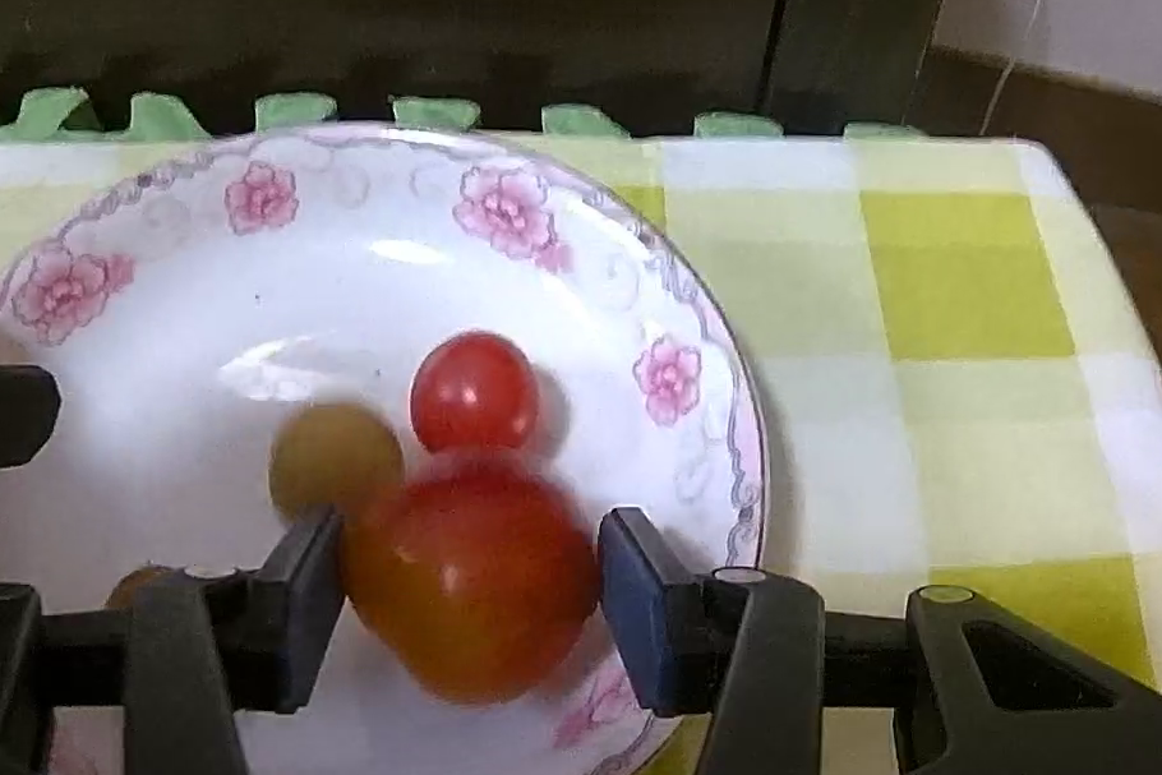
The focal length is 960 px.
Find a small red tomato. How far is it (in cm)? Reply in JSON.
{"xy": [470, 391], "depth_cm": 19.6}
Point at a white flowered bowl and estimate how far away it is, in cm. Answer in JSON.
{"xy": [257, 276], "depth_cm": 24.2}
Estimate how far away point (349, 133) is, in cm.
24.2
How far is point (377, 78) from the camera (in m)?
0.297
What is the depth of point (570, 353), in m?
0.220
